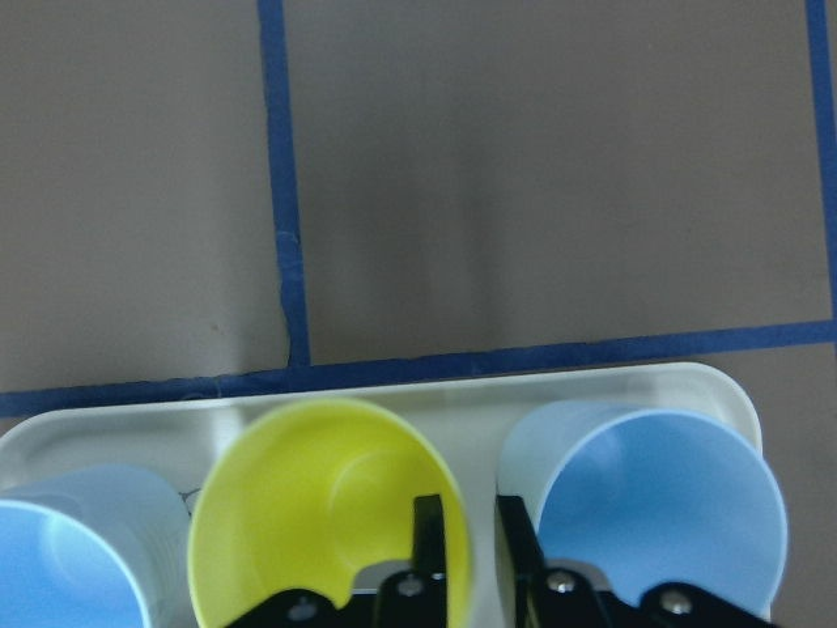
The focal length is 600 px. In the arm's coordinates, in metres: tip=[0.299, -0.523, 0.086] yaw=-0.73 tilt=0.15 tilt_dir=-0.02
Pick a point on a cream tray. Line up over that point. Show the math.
Cream tray: at (394, 401)
Where the gripper would land: (464, 524)
Gap right in the picture ≈ -0.014 m
Gap up in the picture ≈ 0.023 m
Picture right, in the arm's axes = (cos(yaw), sin(yaw)) = (cos(-0.73), sin(-0.73)) = (0.745, -0.667)
Picture up, in the arm's axes = (-sin(yaw), cos(yaw)) = (0.667, 0.745)
Move = gap right × picture right + gap up × picture up = -0.014 × (0.745, -0.667) + 0.023 × (0.667, 0.745) = (0.005, 0.026) m
Goal = tip + move = (0.299, -0.523) + (0.005, 0.026) = (0.304, -0.497) m
Distance to move = √(0.005² + 0.026²) = 0.026 m
Already lined up (within 0.02 m)? 0.026 ≥ 0.02, so no
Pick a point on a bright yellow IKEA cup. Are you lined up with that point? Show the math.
Bright yellow IKEA cup: at (314, 525)
Where the gripper would land: (464, 524)
Gap right in the picture ≈ -0.044 m
Gap up in the picture ≈ -0.014 m
Picture right, in the arm's axes = (cos(yaw), sin(yaw)) = (cos(-0.73), sin(-0.73)) = (0.745, -0.667)
Picture up, in the arm's axes = (-sin(yaw), cos(yaw)) = (0.667, 0.745)
Move = gap right × picture right + gap up × picture up = -0.044 × (0.745, -0.667) + (-0.014) × (0.667, 0.745) = (-0.042, 0.019) m
Goal = tip + move = (0.299, -0.523) + (-0.042, 0.019) = (0.257, -0.504) m
Distance to move = √((-0.042)² + 0.019²) = 0.046 m
Lined up (within 0.02 m)? 0.046 ≥ 0.02, so no
